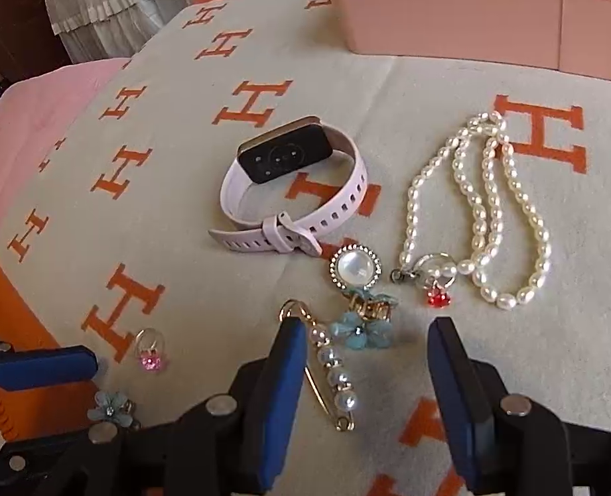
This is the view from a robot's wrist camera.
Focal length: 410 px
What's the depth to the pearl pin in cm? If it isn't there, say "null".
13.5cm.

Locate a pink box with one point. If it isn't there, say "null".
<484, 30>

